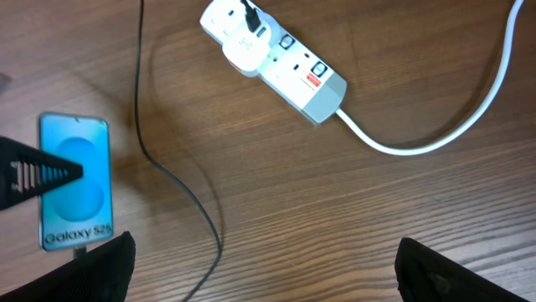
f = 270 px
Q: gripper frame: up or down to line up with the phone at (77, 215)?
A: Down
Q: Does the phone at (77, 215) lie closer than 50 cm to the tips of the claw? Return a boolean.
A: True
